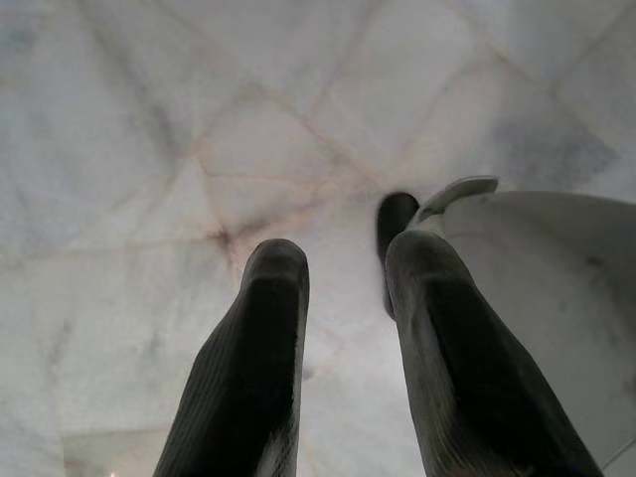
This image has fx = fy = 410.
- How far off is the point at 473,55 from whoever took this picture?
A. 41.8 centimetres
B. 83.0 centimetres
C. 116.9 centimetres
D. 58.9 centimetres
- D. 58.9 centimetres
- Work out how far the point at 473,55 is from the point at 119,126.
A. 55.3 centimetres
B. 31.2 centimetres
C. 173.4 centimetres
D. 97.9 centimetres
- A. 55.3 centimetres
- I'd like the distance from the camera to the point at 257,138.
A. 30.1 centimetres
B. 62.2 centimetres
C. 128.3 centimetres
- B. 62.2 centimetres
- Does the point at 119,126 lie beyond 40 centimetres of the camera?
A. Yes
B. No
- A. Yes
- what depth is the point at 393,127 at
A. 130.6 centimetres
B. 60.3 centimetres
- B. 60.3 centimetres
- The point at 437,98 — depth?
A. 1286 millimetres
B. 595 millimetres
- B. 595 millimetres
